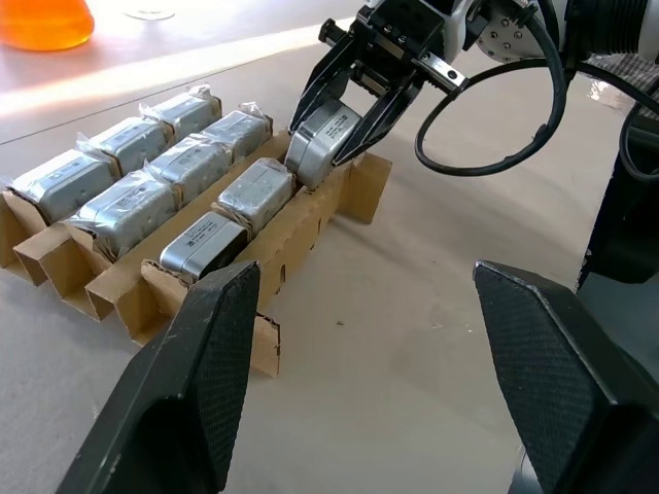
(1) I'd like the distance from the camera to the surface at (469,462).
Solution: Approximately 172 mm.
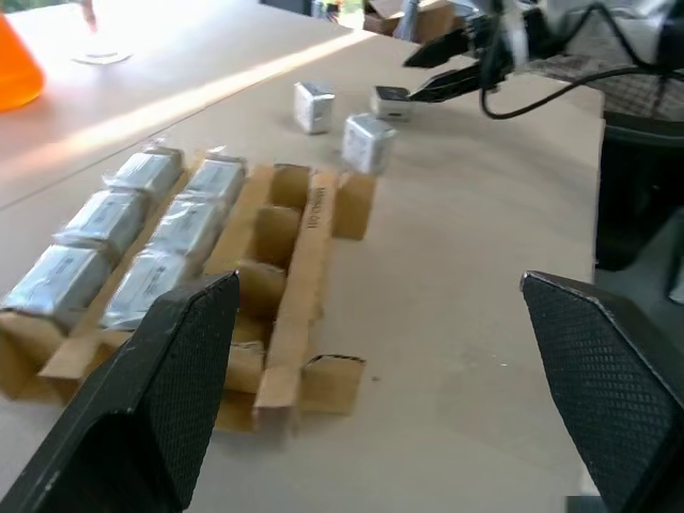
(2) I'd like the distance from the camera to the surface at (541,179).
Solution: Approximately 393 mm.
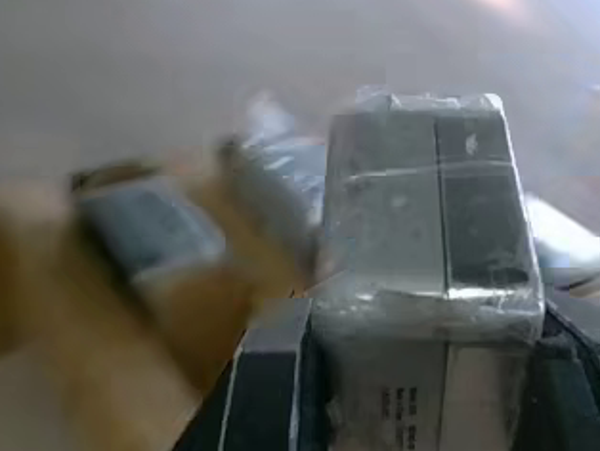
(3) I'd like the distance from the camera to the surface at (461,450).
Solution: Approximately 90 mm.
